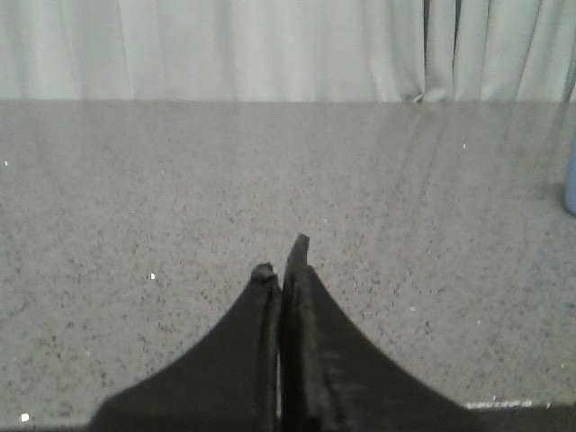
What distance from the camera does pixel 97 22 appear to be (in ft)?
2.371

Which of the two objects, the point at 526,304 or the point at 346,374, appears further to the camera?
the point at 526,304

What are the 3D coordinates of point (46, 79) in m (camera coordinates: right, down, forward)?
(-0.417, -0.200, 0.767)

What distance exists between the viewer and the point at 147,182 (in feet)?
1.610

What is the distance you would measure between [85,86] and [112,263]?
527 millimetres

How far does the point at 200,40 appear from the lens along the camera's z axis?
748 millimetres

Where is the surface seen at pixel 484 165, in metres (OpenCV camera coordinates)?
(0.243, -0.038, 0.552)

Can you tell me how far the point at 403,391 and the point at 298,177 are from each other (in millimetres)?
444

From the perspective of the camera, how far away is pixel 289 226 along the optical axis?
1.351 feet

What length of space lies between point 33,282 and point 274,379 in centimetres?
31.6

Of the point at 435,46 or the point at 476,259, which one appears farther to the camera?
the point at 435,46

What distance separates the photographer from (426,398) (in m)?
0.064

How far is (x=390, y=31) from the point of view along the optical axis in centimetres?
76.8

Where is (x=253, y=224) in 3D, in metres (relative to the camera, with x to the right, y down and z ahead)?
(-0.033, 0.027, 0.412)

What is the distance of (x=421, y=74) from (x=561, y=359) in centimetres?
61.4

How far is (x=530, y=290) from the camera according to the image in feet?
1.101

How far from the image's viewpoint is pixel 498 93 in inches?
32.65

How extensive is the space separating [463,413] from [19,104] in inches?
33.79

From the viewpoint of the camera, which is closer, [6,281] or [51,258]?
[6,281]

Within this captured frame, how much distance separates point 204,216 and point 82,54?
0.490 metres

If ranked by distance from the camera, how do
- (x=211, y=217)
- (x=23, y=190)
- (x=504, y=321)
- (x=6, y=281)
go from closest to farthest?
1. (x=504, y=321)
2. (x=6, y=281)
3. (x=211, y=217)
4. (x=23, y=190)

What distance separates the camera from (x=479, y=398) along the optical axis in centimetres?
25.0

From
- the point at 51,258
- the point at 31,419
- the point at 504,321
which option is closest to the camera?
the point at 31,419
